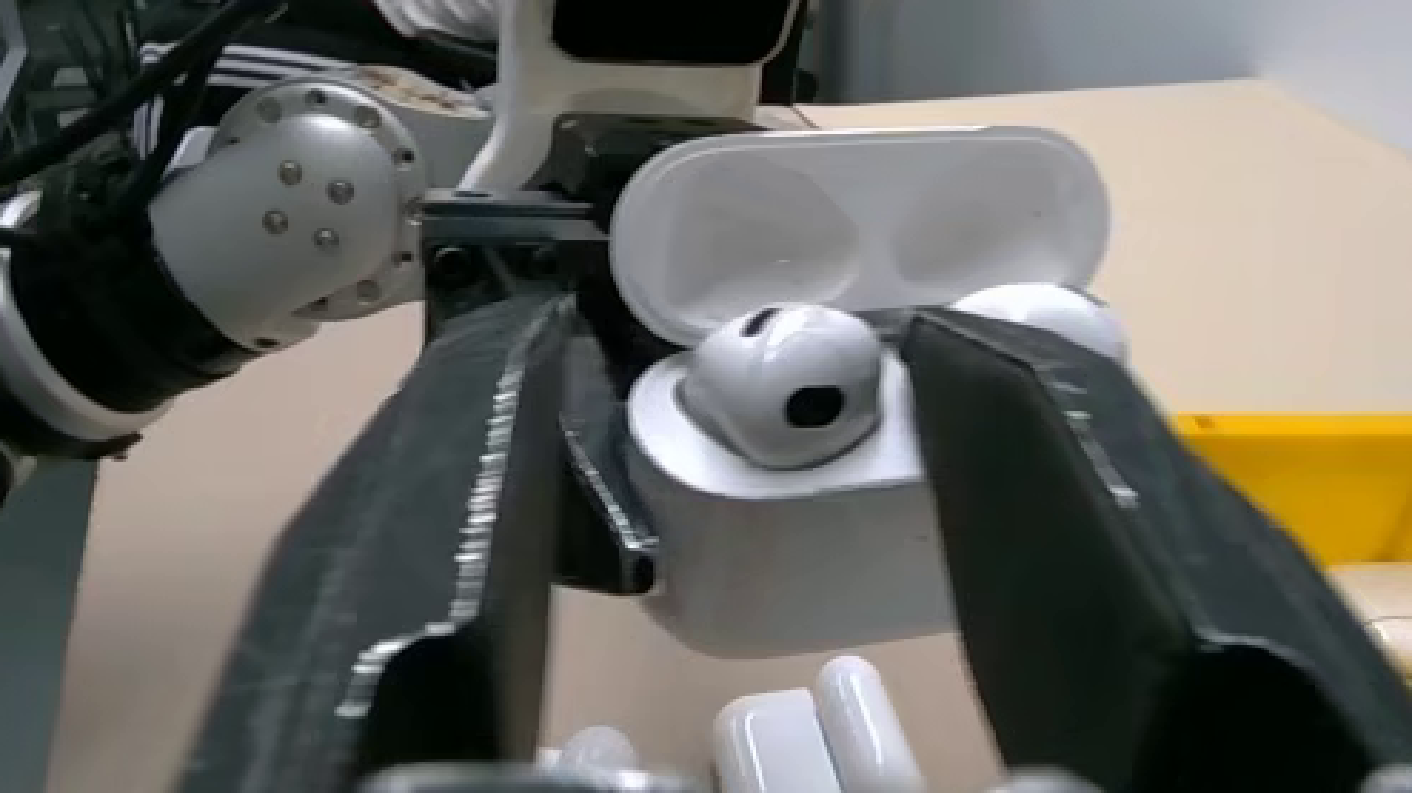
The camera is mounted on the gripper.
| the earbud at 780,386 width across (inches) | 0.8 |
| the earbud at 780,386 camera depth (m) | 0.111 |
